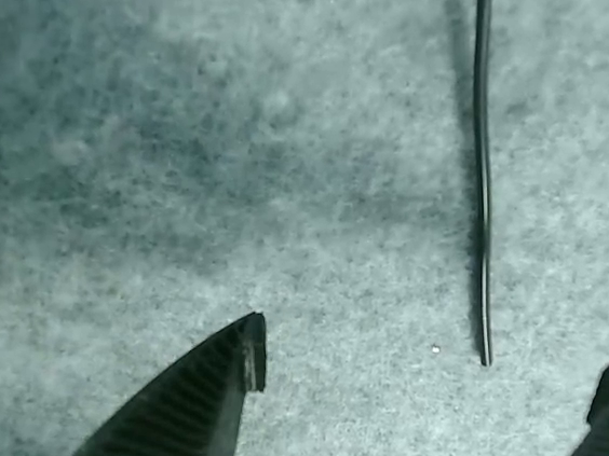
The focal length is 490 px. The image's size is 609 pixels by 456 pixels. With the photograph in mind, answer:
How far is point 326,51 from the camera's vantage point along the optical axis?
0.403 ft

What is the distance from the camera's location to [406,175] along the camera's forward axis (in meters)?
0.13

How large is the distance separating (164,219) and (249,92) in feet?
0.14

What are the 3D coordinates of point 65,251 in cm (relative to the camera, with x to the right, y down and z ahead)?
(-6.6, 0.7, 13.4)

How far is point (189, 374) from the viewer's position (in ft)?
0.33

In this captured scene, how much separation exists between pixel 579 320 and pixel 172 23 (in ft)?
0.47

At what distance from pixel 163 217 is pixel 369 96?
0.06 metres

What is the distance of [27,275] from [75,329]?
2.0 centimetres

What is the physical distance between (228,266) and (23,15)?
0.260ft

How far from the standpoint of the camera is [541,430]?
0.523 ft

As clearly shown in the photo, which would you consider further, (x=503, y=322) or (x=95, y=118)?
(x=503, y=322)

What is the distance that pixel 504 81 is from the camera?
127 mm

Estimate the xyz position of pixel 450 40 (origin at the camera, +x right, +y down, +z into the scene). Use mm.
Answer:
(37, -47, 124)

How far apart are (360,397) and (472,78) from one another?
99 millimetres

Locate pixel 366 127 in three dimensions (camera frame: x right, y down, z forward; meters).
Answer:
(0.016, -0.026, 0.128)

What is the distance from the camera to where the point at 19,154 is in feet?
0.41

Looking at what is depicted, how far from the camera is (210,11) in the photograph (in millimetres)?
119

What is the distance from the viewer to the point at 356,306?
0.473ft

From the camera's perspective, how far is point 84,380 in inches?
5.73

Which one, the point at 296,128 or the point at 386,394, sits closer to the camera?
the point at 296,128

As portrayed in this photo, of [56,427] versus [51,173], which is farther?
[56,427]
